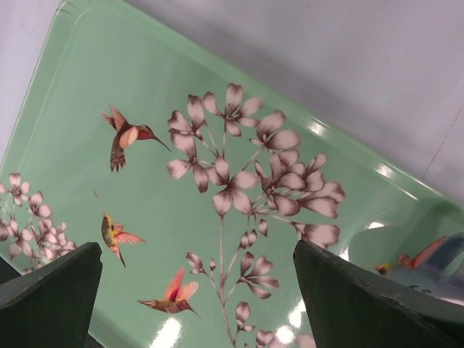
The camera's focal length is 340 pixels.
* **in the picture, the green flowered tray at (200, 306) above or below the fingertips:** below
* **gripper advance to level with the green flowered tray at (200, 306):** 0.053 metres
